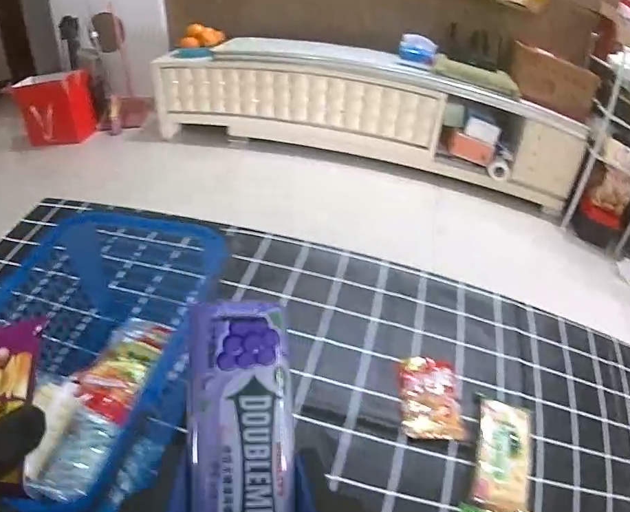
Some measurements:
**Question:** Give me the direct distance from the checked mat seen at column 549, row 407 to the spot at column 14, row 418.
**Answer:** 463 mm

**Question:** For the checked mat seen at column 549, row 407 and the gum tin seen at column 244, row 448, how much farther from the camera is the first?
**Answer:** 286 mm

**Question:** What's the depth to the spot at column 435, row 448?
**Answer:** 339 mm

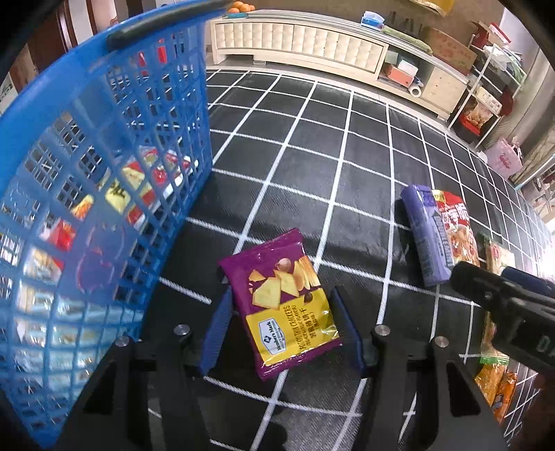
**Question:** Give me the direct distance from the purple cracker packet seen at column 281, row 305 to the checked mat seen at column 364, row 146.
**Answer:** 163 mm

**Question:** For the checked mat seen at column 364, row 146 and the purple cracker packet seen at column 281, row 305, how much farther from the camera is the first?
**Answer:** 78 mm

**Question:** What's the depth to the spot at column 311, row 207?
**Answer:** 147 mm

